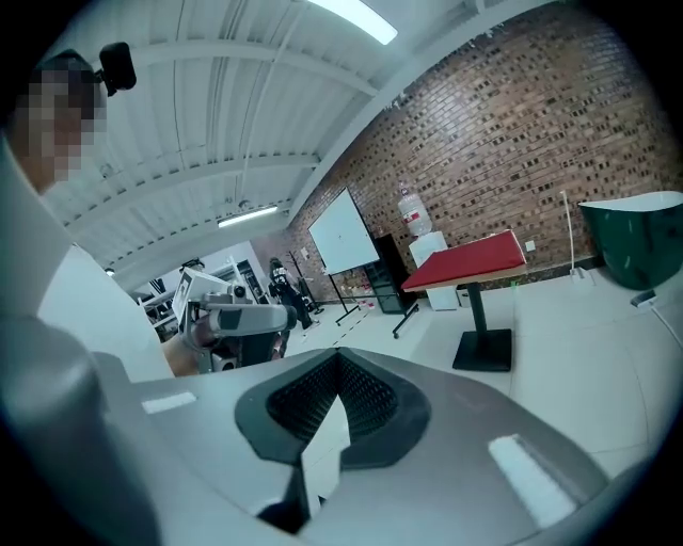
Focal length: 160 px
camera range to the whiteboard:
2.0 m
the spot at [451, 336] distance from viewpoint:
1.2 m
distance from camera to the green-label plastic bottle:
not in frame
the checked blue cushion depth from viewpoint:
no checked blue cushion in this image
